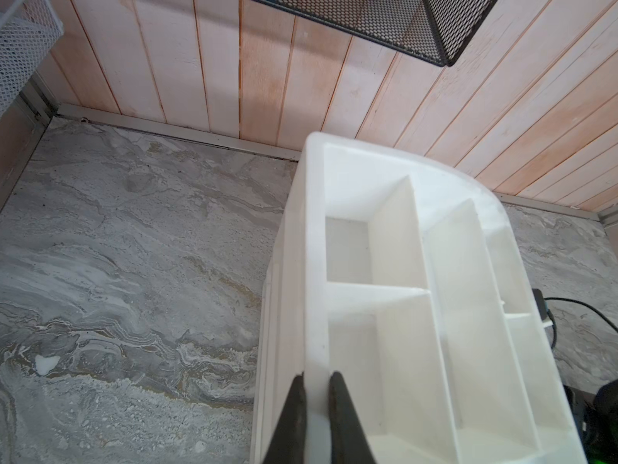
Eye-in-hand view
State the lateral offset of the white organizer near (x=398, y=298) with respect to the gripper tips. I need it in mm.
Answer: 48 millimeters to the right
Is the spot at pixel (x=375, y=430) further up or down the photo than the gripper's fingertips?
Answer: down
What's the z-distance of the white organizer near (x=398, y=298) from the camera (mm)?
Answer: 156 millimeters
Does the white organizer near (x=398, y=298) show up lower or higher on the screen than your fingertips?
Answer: higher
